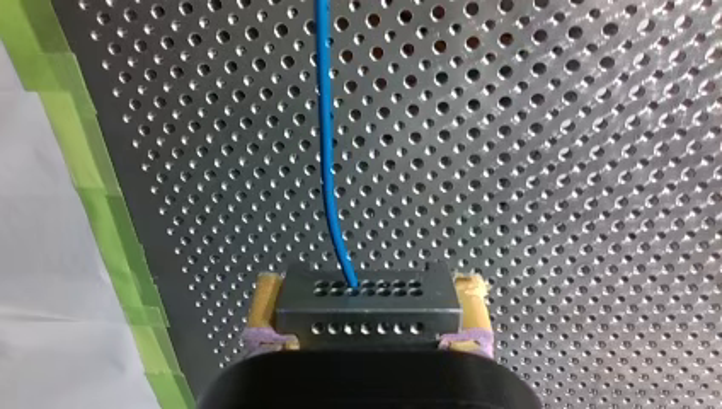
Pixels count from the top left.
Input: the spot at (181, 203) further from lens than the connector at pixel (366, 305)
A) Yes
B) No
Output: A
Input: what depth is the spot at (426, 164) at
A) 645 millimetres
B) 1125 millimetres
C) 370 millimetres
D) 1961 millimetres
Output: C
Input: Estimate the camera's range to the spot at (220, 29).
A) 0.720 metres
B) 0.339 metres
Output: B
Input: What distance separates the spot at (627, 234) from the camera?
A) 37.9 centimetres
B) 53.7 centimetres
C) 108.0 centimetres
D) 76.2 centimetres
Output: A
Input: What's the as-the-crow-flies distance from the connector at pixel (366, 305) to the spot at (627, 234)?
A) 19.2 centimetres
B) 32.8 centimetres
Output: B
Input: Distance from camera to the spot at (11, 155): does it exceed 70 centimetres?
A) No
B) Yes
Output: A
